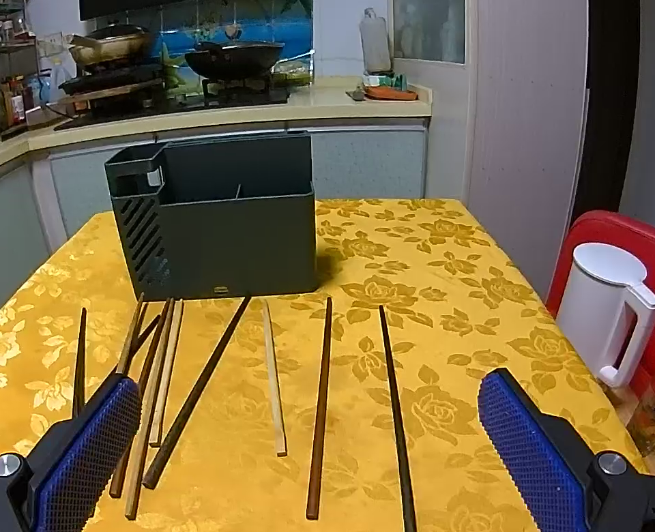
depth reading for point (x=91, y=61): 106.3 cm
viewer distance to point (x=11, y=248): 95.0 cm
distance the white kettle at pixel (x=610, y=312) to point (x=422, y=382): 39.4 cm
